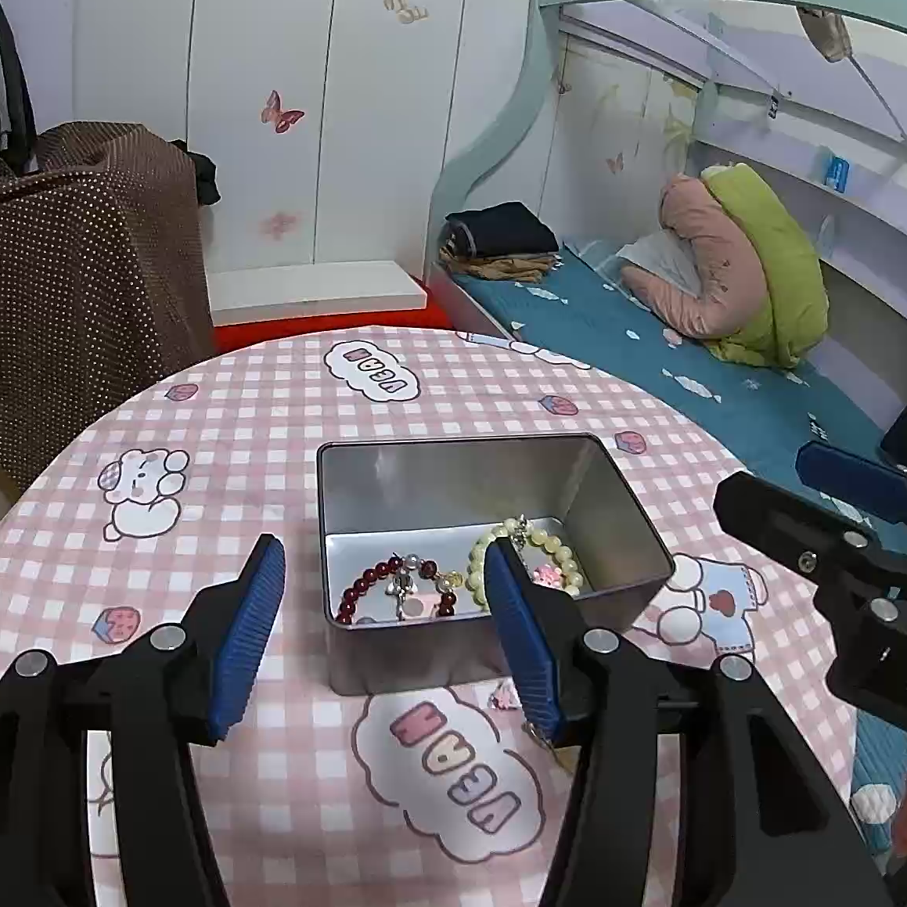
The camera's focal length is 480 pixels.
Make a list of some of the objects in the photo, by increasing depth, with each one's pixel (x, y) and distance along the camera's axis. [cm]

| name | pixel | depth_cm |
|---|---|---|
| gray metal box | [433, 499] | 24.8 |
| pink pillow | [730, 270] | 103.5 |
| folded dark clothes | [509, 228] | 131.4 |
| white board | [623, 130] | 138.3 |

